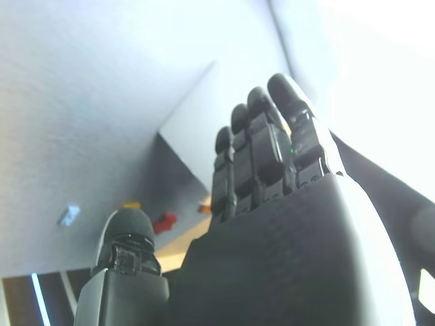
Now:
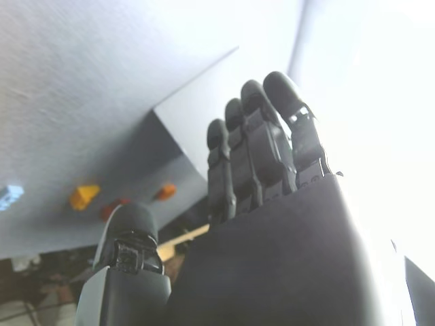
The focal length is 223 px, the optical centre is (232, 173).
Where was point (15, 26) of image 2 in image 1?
[36, 95]
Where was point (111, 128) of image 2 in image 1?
[130, 152]
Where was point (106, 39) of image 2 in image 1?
[97, 86]
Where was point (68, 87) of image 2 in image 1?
[84, 127]
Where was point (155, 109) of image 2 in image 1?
[160, 130]
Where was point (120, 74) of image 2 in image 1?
[119, 109]
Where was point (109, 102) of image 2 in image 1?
[119, 132]
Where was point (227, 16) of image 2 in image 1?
[191, 40]
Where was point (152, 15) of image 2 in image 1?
[125, 60]
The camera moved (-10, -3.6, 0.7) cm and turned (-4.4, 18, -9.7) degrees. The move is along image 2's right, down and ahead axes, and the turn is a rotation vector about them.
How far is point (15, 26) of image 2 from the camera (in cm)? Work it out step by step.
Same point in image 1: (36, 95)
Lens distortion: too large to triangulate
Depth by eye ≈ 13.9 cm
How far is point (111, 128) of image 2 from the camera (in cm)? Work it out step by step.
Same point in image 1: (130, 152)
Lens distortion: small
With the camera's turn undone = (130, 152) rotated by (4.4, -18, 9.7) degrees = (33, 99)
Disparity in x = 33 - 111 = -78 px
Pixels from centre = 33 - 232 = -199 px
Depth = (focal length * move right - pixels from centre * move ahead) / disparity = (223 * (-10) - (-199) * 0.7) / (-78) = (-2230 - (-139.3)) / (-78) = -2090.7 / (-78) = 26.8 cm
